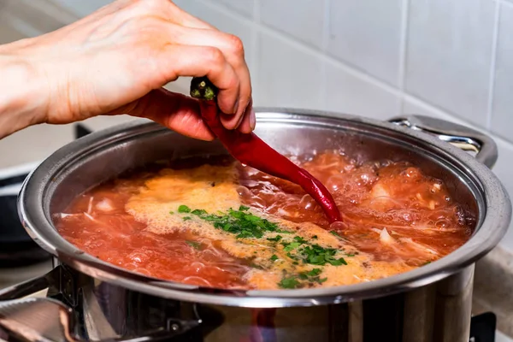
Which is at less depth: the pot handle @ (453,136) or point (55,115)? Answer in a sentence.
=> Point (55,115) is in front.
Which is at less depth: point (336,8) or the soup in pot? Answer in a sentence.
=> The soup in pot is in front.
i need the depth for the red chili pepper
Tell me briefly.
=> Around 66.5 cm.
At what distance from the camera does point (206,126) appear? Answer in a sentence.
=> The camera is 66.3 cm from point (206,126).
